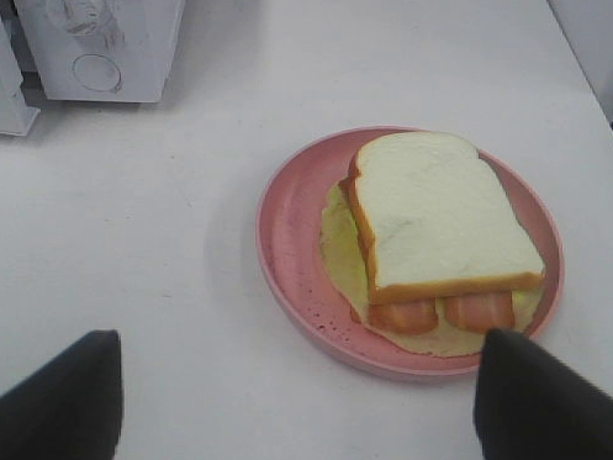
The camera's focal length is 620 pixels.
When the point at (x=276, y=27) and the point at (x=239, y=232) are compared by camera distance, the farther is the point at (x=276, y=27).
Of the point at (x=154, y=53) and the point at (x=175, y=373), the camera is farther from the point at (x=154, y=53).
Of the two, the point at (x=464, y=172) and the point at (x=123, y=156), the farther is the point at (x=123, y=156).
